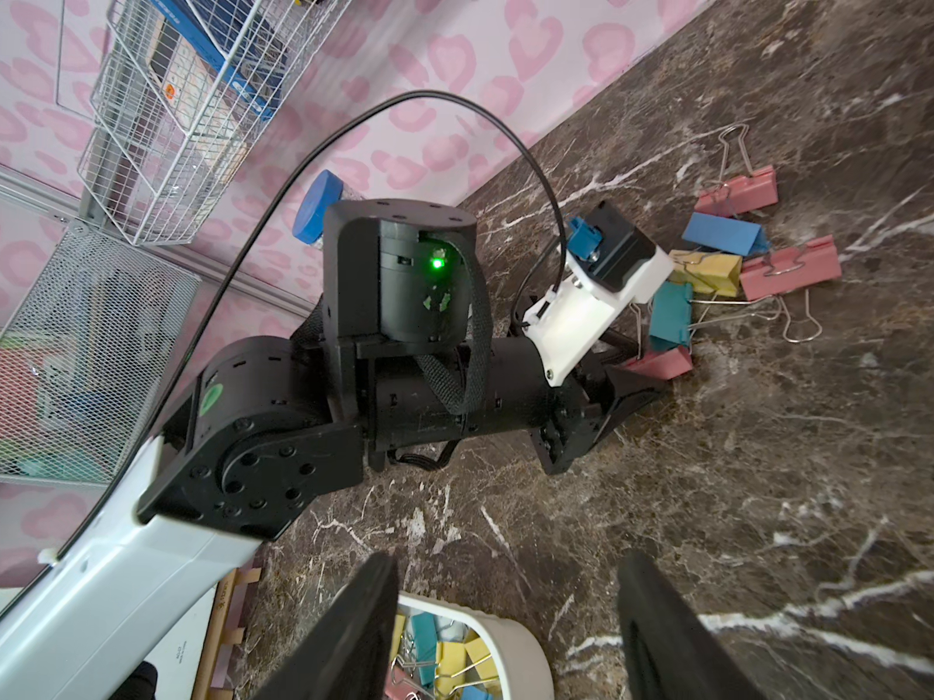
Query: How far should I advance the hand so its fingertips are level with the pink binder clip seen at [795, 267]? Give it in cm.
Result: About 18 centimeters.
Query: In this wrist-cam shot, is the pink binder clip seen at [795, 267] on the left or the right side of the fingers?
Result: Right.
Query: In the tool frame, what's the up-or-down component of the offset to the pink binder clip seen at [795, 267] from the tool axis? Give it in cm.
Result: Up: 2 centimeters.
